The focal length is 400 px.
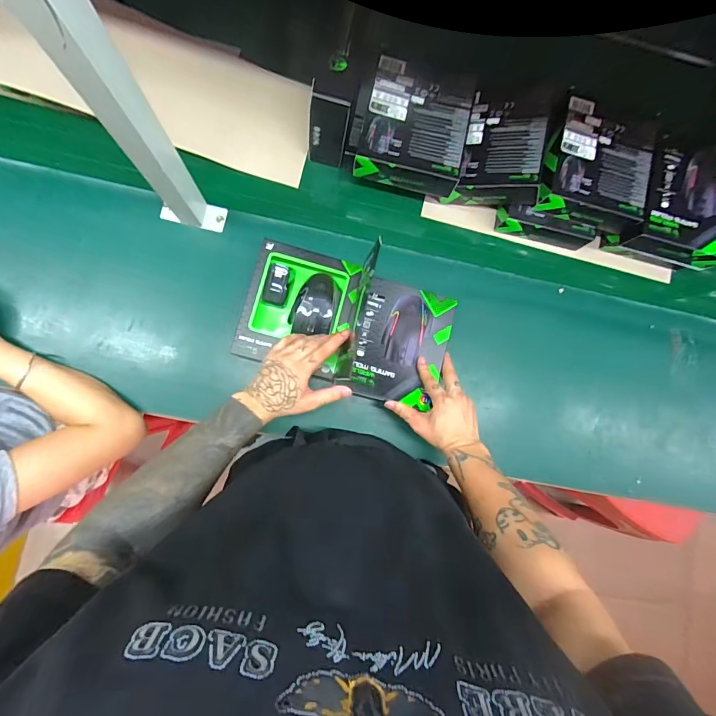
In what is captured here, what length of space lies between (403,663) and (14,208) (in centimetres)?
78.4

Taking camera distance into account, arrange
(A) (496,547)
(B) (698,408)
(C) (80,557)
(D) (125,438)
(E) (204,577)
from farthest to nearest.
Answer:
(B) (698,408) → (D) (125,438) → (A) (496,547) → (C) (80,557) → (E) (204,577)

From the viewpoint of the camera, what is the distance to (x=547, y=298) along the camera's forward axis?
67.4cm

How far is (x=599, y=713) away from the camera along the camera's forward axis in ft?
0.689

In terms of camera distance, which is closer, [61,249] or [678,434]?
[61,249]

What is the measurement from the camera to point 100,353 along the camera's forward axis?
2.003ft

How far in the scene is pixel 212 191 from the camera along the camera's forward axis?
0.717 meters

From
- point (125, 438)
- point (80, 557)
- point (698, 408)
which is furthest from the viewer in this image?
point (698, 408)

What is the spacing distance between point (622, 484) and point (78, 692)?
0.773m

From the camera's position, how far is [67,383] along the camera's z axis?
564mm

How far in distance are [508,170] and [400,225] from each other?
0.220 meters

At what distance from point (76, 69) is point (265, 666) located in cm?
45.6

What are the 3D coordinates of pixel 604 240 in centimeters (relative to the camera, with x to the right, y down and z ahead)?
(43.6, -20.8, 70.6)

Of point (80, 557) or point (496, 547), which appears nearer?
point (80, 557)

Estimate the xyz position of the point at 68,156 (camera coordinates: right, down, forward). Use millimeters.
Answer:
(-545, -379, 751)

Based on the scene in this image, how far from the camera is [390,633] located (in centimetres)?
23.6

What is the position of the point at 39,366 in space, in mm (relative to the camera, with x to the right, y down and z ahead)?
(-446, 12, 558)

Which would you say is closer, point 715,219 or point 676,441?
point 715,219

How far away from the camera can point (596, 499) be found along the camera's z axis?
3.512 feet

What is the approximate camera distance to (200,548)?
286 mm

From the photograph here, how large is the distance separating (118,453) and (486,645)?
20.43 inches

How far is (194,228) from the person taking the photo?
63.5 centimetres

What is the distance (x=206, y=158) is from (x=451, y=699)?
0.747 meters
